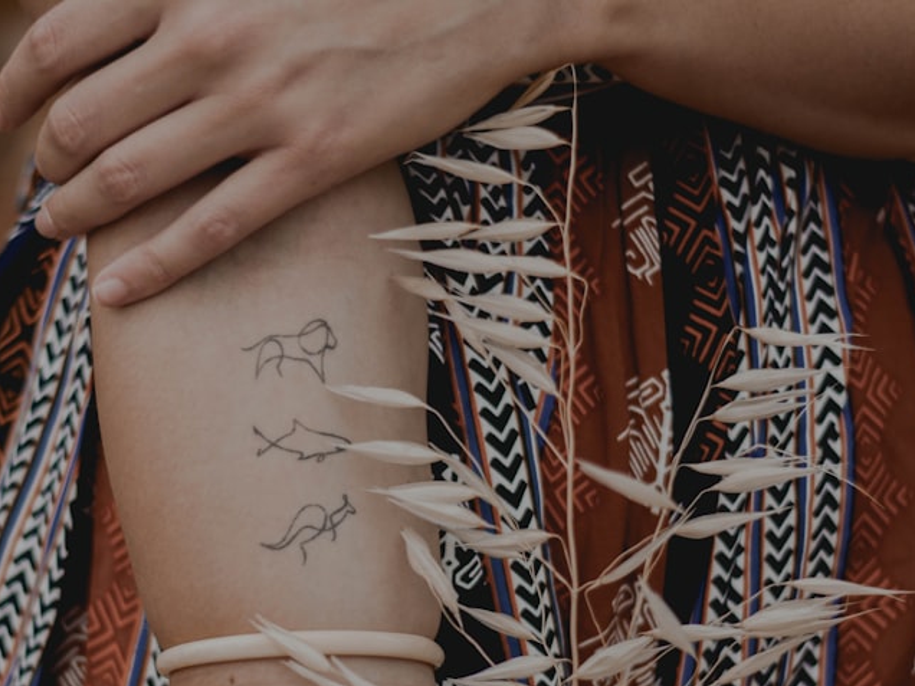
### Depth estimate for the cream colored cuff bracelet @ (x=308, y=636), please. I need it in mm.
About 491 millimeters from the camera.

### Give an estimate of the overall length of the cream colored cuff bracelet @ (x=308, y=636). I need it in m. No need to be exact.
Looks like 0.07 meters.

